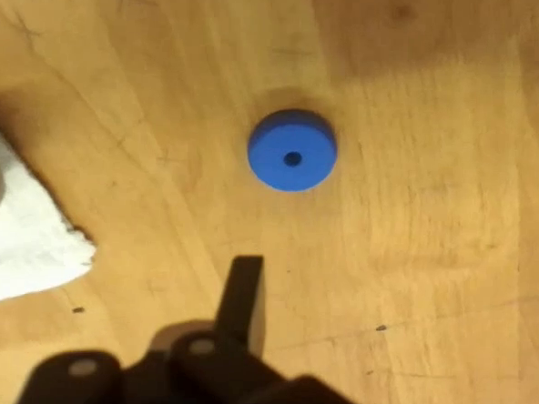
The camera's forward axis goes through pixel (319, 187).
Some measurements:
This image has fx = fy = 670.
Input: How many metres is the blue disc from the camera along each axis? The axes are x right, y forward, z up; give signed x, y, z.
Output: (-0.010, 0.272, 0.020)
